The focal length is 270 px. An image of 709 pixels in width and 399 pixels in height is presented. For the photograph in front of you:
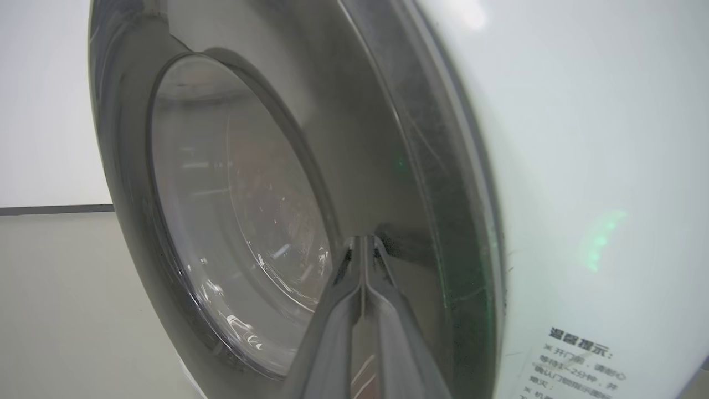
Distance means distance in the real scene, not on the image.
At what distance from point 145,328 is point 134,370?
5.48 inches

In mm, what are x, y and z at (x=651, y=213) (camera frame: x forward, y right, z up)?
(80, 94, -5)

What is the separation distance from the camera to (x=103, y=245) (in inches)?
43.13

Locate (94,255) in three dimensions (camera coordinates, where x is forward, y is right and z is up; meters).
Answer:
(1.031, -1.002, -0.226)

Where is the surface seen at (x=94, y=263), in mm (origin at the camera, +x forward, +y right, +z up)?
(989, -963, -248)

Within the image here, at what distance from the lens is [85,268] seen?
95.7 cm

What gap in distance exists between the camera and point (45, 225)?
1029 millimetres

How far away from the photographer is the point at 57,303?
2.626ft

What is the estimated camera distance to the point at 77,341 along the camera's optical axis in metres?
0.676

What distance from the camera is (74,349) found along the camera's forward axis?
64.7cm

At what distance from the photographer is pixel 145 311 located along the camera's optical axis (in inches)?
30.93

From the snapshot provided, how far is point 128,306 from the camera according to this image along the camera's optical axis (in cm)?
80.6

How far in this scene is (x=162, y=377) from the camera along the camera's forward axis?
0.600 meters
